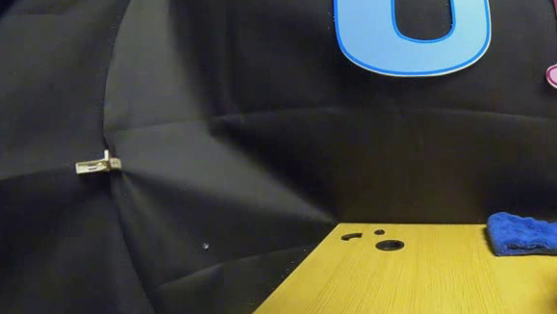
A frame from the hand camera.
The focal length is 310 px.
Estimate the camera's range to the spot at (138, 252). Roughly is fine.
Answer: 55 cm.
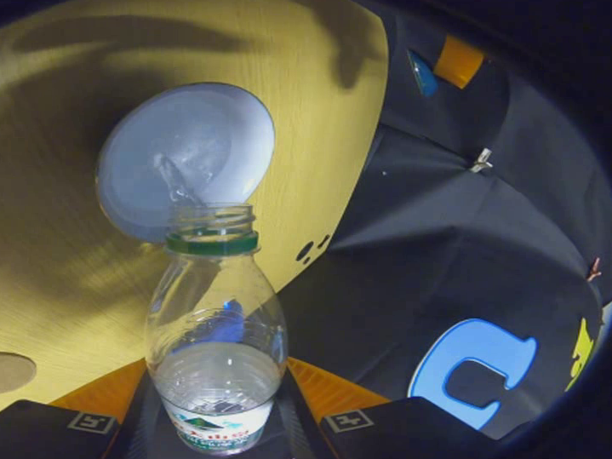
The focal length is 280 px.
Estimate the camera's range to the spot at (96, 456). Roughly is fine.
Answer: 3 cm.
